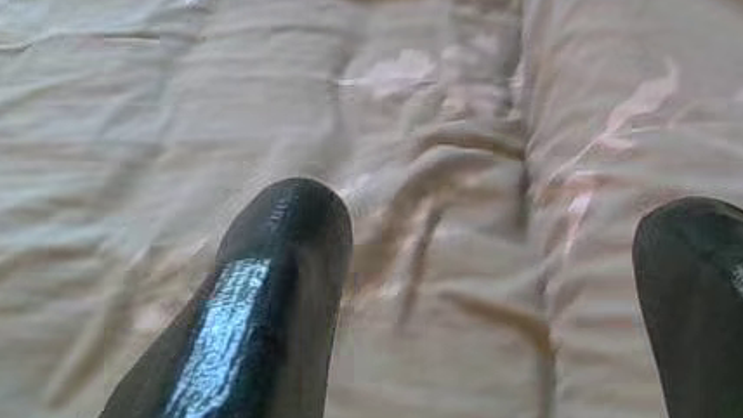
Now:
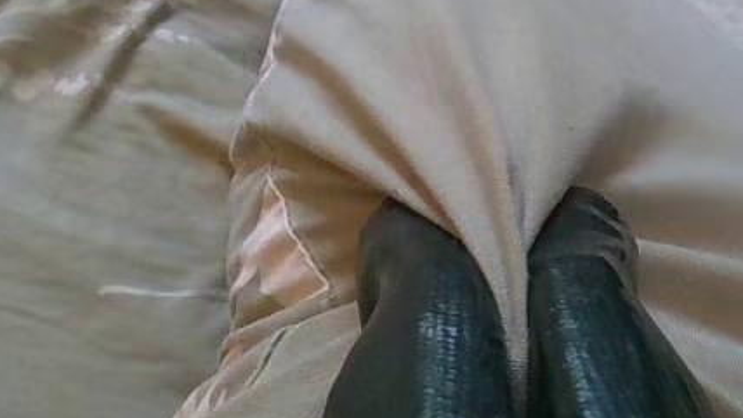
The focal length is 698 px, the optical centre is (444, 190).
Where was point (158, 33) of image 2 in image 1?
[437, 233]
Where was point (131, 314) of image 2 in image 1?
out of view
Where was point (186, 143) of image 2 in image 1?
[481, 314]
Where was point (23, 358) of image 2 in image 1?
out of view
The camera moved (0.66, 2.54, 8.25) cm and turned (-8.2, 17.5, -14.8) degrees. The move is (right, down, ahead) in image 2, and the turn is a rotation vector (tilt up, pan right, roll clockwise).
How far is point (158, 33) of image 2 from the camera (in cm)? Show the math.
Same point in image 1: (437, 233)
Lens distortion: small
Corrected for the turn = (437, 233) rotated by (8.2, -17.5, 14.8) degrees = (220, 101)
Parallax in y = 101 - 33 = 68 px
Pixels from centre = 101 - 190 = -89 px
Depth = (focal length × move down - pixels from centre × move ahead) / parallax = (698 × 2.54 - (-89) × 8.25) / 68 = (1772.92 - (-734.25)) / 68 = 2507.17 / 68 = 36.9 cm
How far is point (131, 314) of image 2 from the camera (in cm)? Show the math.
Same point in image 1: out of view, so can't triangulate
Depth ≈ 29.2 cm
